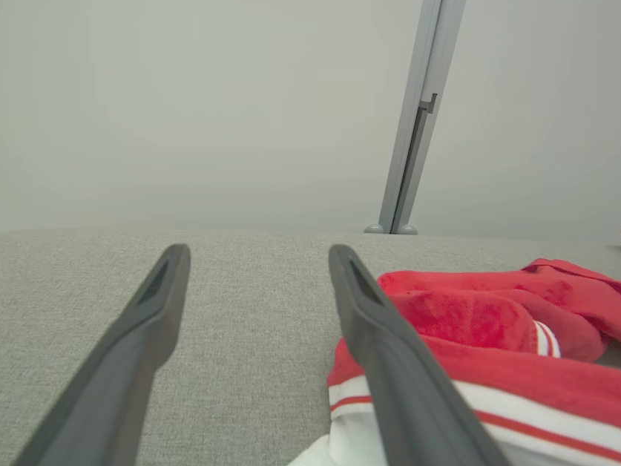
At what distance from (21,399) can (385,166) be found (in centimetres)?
64.3

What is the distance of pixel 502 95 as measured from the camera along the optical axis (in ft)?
2.199

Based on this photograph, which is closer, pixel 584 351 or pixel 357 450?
pixel 357 450

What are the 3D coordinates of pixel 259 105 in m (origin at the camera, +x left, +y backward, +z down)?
(0.091, -0.634, -0.224)

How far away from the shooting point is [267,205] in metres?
0.723

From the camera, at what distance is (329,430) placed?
0.210 m

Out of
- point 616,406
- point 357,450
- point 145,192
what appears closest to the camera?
point 616,406

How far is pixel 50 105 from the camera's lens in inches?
23.28

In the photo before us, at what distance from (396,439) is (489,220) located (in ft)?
2.646

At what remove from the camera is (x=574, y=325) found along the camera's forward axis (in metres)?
0.243

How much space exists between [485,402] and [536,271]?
9.34 inches

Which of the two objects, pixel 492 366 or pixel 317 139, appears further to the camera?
pixel 317 139

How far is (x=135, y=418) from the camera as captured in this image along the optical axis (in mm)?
62

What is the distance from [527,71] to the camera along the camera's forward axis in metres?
0.656

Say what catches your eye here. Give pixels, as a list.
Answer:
- garment [521, 346]

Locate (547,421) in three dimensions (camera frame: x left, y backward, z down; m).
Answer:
(-0.086, -0.140, 0.069)

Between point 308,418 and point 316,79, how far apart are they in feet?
1.816

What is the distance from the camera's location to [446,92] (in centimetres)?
65.9
